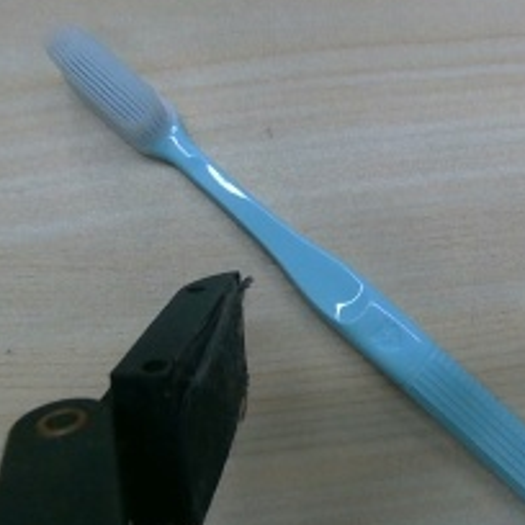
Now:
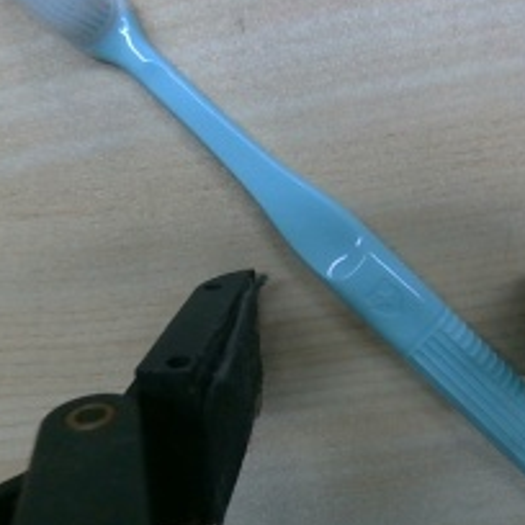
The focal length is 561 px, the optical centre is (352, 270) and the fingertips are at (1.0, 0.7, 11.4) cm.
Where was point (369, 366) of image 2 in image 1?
[366, 411]
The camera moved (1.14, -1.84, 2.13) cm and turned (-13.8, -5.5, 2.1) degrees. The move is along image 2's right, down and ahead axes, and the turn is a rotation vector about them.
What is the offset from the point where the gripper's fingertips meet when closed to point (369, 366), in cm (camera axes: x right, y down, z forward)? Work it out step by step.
Same point in image 1: (366, 411)
Lens distortion: small
Corrected for the turn = (366, 411) rotated by (13.8, 5.5, -2.1) degrees = (422, 272)
Parallax in y = 272 - 366 = -94 px
Pixels from centre = 272 - 270 = 2 px
Depth = (focal length × move down - pixels from centre × move ahead) / parallax = (561 × (-1.84) - 2 × 2.13) / (-94) = (-1032.24 - 4.26) / (-94) = -1036.5 / (-94) = 11.0 cm
Right of the camera = (x - centre x) × depth / focal length = (369 - 352) × 11.0 / 561 = 0.3 cm
Down from the camera = (y - centre y) × depth / focal length = (366 - 270) × 11.0 / 561 = 1.9 cm
Offset = (right, down, depth) - fingertips = (0.3, 1.9, 11.0) - (1.0, 0.7, 11.4) = (-0.7, 1.2, -0.4) cm
Between the fingers? yes
